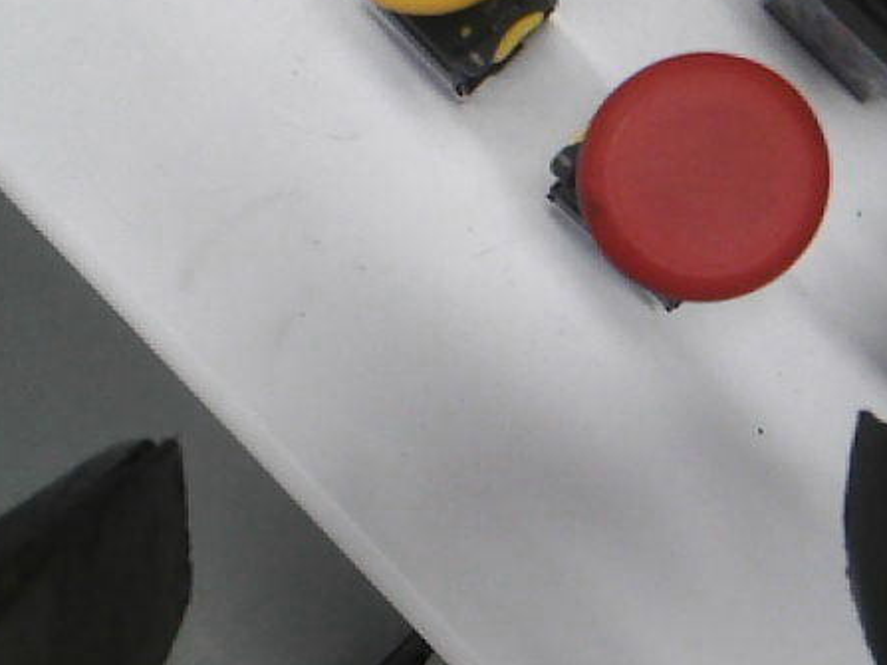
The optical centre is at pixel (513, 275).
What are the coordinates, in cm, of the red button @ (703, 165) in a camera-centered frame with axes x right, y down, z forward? (2.8, -1.6, 14.6)
